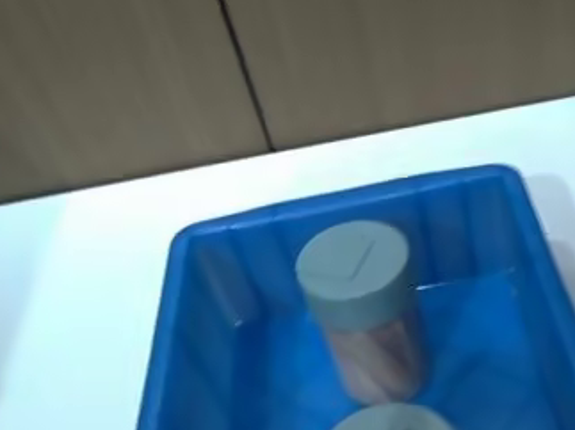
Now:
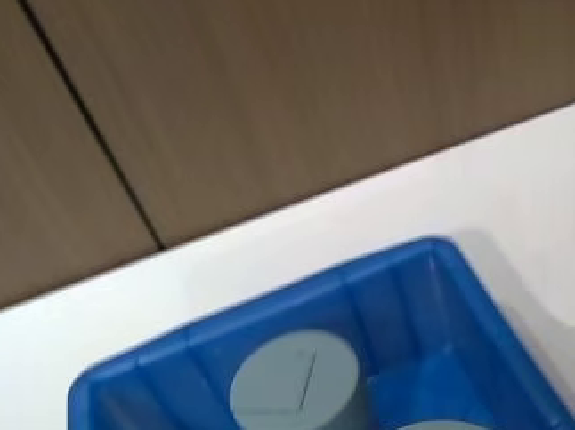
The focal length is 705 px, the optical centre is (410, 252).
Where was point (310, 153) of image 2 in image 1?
[416, 84]
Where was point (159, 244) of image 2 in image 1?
[270, 146]
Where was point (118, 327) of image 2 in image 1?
[223, 209]
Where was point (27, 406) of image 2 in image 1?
[139, 258]
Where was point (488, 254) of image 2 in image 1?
[559, 201]
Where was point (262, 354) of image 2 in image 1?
[331, 233]
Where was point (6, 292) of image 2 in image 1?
[137, 164]
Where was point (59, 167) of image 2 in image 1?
[196, 62]
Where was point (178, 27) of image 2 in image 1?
out of view
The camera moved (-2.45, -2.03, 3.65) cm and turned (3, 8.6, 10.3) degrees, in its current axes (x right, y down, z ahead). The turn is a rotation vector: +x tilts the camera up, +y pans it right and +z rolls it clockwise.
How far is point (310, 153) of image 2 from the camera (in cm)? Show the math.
In image 1: (416, 84)
Lens distortion: small
With the camera's turn undone = (416, 84) rotated by (-3, -8.6, -10.3) degrees = (283, 132)
Disparity in x = 283 − 310 = -27 px
Pixels from centre = 283 − 410 = -127 px
Depth = (focal length × move right − pixels from centre × move ahead) ÷ disparity = (705 × (-2.45) − (-127) × 3.65) ÷ (-27) = (-1727.25 − (-463.55)) ÷ (-27) = -1263.7 ÷ (-27) = 46.8 cm
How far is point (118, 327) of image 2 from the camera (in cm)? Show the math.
In image 1: (223, 209)
Lens distortion: small
With the camera's turn undone = (223, 209) rotated by (-3, -8.6, -10.3) degrees = (103, 290)
Disparity in y = 290 − 327 = -37 px
Pixels from centre = 290 − 252 = 38 px
Depth = (focal length × move down − pixels from centre × move ahead) ÷ disparity = (705 × (-2.03) − 38 × 3.65) ÷ (-37) = (-1431.15 − 138.7) ÷ (-37) = -1569.85 ÷ (-37) = 42.4 cm
